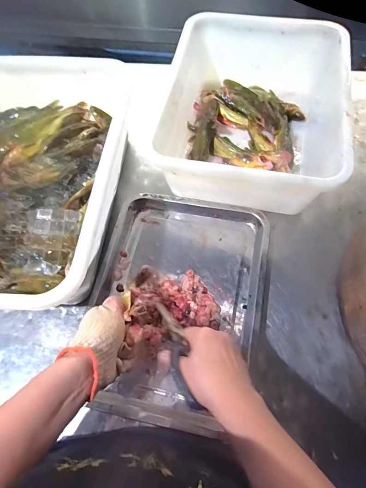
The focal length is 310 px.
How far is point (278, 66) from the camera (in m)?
0.491
